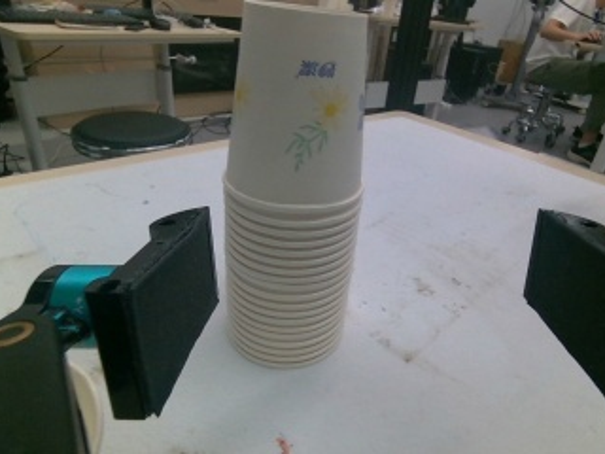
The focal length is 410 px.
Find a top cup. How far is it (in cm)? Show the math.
Location: (293, 165)
Edges: (236, 99), (362, 112)
Size in the image = √((362 - 236)² + (112 - 99)²) = 127 px
Physical size ≈ 5.5 cm
Depth = focal length · physical size / size in the image = 410 · 5.5 / 127 = 17.8 cm
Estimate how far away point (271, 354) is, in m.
0.22
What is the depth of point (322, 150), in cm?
17.5
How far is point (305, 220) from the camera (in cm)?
18.6
